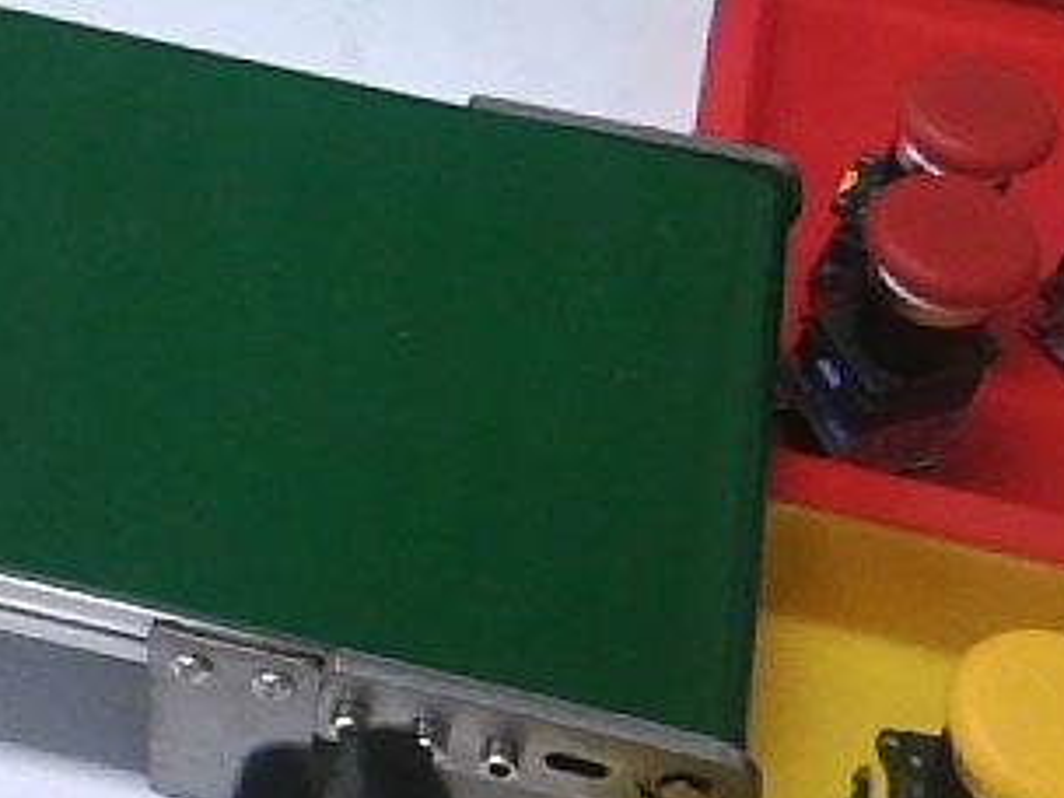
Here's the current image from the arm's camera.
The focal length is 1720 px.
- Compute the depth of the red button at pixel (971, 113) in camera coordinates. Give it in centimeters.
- 40 centimeters.
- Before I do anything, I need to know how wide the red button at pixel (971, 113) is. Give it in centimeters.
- About 4 centimeters, judging by the image.
